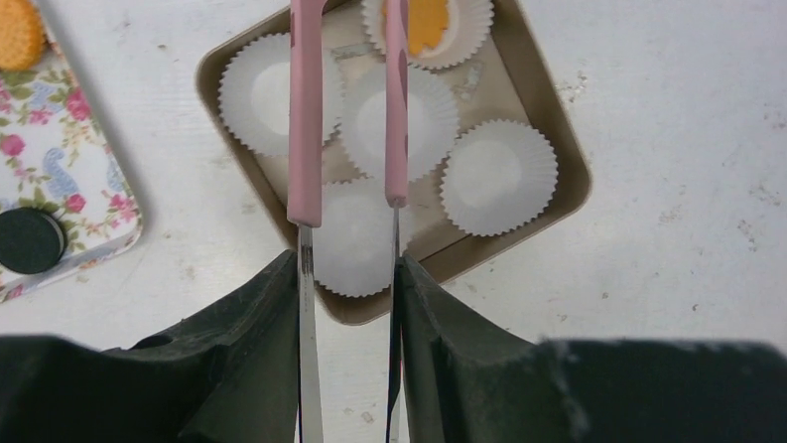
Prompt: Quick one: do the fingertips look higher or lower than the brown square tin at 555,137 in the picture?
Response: lower

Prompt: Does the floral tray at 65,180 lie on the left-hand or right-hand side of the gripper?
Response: left

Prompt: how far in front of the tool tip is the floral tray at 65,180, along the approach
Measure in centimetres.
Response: 11.8

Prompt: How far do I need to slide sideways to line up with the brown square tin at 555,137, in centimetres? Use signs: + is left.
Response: -12.8

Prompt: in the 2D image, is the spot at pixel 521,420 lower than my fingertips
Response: yes

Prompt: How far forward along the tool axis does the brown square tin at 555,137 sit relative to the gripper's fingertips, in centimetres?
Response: 13.2

